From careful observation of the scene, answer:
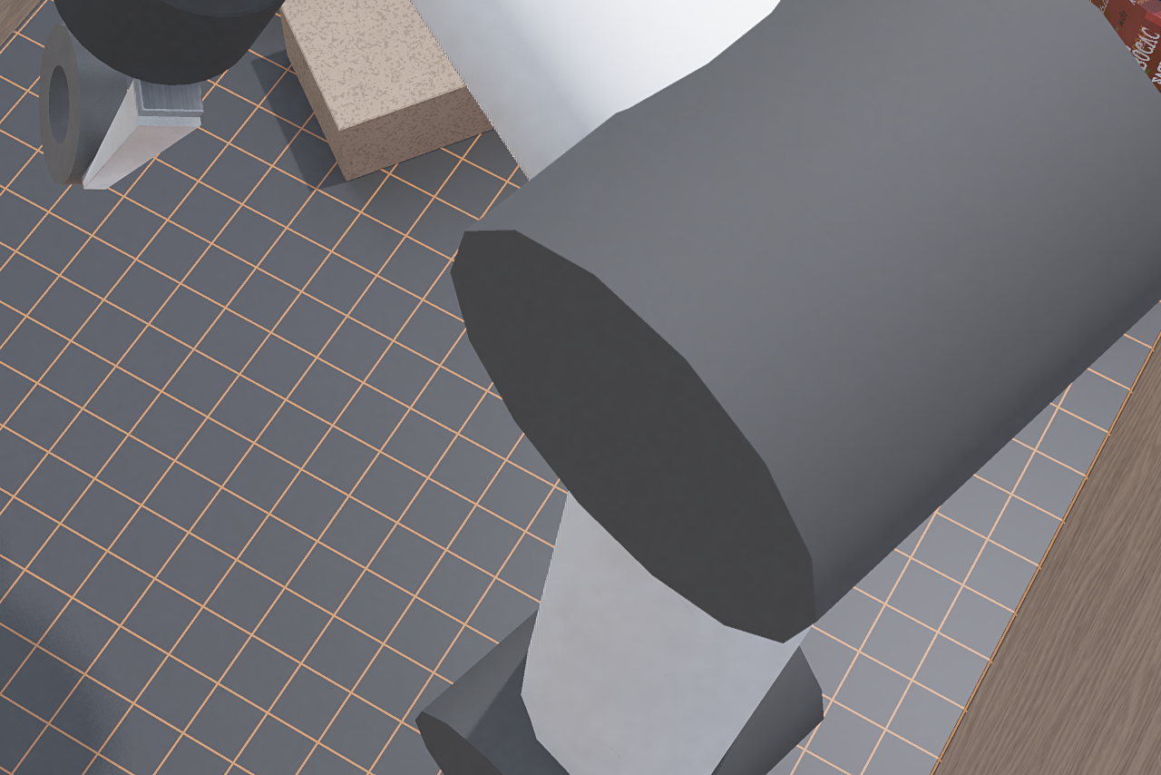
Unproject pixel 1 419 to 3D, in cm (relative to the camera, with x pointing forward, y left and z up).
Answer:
(106.6, 29.6, -1.6)

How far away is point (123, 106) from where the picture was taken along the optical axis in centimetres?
76.6

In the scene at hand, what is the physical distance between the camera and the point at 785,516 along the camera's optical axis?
398 millimetres

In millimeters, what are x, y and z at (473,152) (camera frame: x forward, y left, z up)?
(1146, 59, 129)

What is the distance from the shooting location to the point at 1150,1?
1.04m

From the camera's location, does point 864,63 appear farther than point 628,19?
No

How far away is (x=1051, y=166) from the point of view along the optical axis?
41.6 centimetres

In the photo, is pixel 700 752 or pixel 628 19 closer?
pixel 628 19

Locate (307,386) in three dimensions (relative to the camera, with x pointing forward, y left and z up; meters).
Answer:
(1.078, 0.141, 0.001)

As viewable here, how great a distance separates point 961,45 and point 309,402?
2.274 feet

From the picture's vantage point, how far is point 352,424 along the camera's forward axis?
42.07 inches

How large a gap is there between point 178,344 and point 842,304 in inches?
29.03

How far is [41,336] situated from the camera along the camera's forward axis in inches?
42.84

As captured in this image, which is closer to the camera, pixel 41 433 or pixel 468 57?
pixel 468 57

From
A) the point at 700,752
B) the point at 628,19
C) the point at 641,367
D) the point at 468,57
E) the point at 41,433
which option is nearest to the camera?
the point at 641,367

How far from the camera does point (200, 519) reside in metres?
1.04

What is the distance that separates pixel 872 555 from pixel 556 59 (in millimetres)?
130

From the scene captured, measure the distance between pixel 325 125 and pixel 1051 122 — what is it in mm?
757

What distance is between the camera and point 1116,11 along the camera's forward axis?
1064mm

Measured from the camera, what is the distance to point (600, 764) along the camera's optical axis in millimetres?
730

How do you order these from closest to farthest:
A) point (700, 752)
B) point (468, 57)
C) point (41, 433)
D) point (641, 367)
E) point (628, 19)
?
point (641, 367) < point (628, 19) < point (468, 57) < point (700, 752) < point (41, 433)

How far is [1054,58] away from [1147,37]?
0.68 m

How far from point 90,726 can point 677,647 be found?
49.2 centimetres
